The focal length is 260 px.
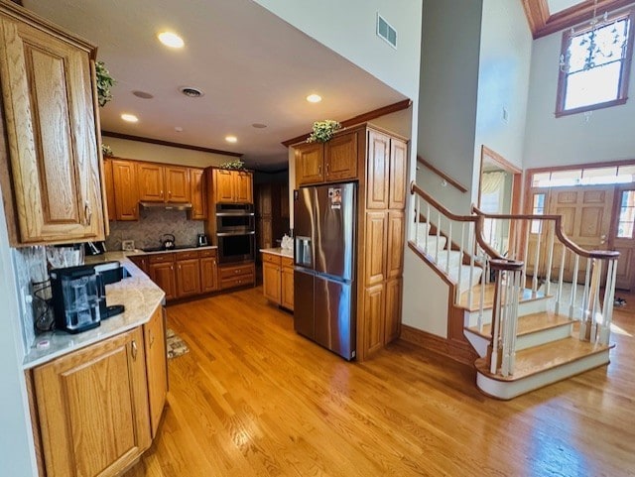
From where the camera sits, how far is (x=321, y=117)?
3.43m

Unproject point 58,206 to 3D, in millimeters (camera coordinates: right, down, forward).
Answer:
(-1245, -152, 1236)

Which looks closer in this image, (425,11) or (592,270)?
(592,270)

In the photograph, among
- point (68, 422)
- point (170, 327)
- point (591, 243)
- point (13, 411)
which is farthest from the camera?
point (591, 243)

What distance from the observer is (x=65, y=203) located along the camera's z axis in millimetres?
1269

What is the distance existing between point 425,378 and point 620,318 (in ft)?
12.0

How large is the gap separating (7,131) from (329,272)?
242 cm

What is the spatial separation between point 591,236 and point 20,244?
814cm

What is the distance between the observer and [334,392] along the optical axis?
2281mm

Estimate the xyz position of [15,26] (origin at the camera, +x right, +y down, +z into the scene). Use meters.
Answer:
(-1.26, -0.88, 1.07)

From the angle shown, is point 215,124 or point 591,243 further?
point 591,243

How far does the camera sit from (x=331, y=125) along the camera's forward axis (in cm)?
275

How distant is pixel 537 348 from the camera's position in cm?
267

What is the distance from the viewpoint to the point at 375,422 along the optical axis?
1.94 m

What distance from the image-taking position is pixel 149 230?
459 cm

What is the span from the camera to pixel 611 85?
5.03 meters

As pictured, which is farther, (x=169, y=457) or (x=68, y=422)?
(x=169, y=457)

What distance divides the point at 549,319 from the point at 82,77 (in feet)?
14.8

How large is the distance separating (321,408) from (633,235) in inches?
268

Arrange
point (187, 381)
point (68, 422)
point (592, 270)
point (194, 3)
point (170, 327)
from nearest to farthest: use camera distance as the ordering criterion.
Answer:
point (68, 422) < point (194, 3) < point (187, 381) < point (592, 270) < point (170, 327)

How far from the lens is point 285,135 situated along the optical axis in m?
4.21

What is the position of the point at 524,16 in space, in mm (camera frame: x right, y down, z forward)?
(4070, -4372, 5070)

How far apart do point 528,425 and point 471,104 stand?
3735 mm
